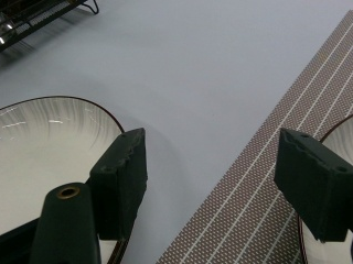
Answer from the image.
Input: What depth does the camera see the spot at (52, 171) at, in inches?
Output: 7.5 inches.
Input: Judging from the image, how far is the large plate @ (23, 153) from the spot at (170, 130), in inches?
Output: 4.8 inches.
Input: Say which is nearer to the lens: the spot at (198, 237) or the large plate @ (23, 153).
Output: The spot at (198, 237).
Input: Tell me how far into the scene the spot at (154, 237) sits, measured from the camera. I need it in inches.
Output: 6.2 inches.
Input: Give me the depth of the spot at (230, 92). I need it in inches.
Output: 8.6 inches.
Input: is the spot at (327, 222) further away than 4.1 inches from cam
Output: No.
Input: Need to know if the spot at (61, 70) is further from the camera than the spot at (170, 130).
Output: Yes.
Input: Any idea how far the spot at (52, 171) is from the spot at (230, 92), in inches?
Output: 6.4 inches.
